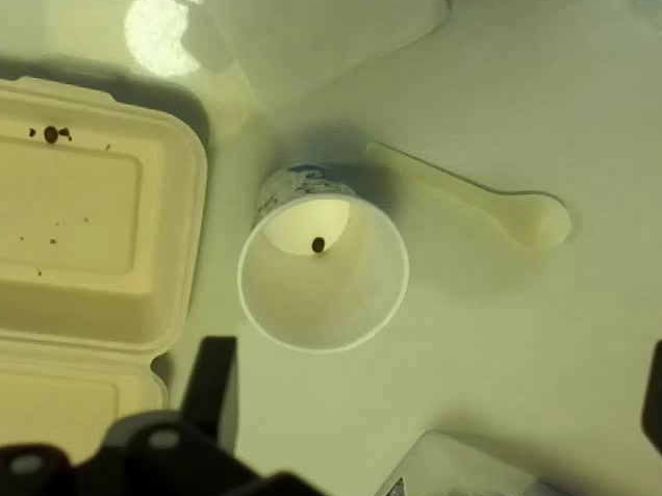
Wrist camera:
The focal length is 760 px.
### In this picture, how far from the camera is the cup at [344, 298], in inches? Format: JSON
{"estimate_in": 17.3}

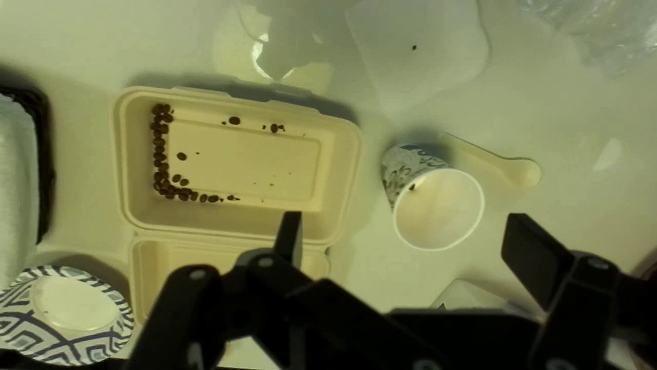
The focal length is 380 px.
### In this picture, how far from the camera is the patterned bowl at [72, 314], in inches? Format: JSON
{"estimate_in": 18.8}

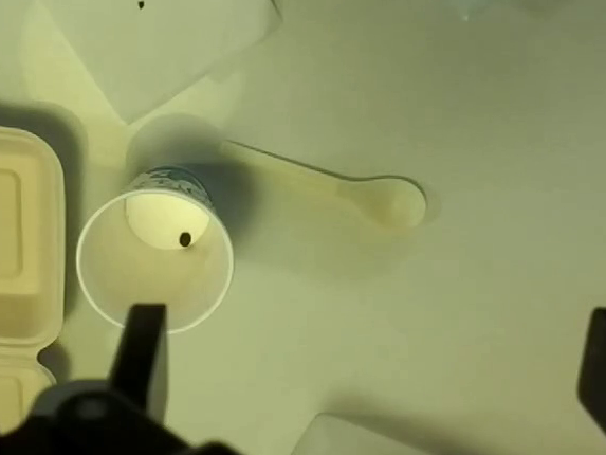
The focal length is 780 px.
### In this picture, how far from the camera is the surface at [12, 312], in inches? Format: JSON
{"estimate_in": 20.9}

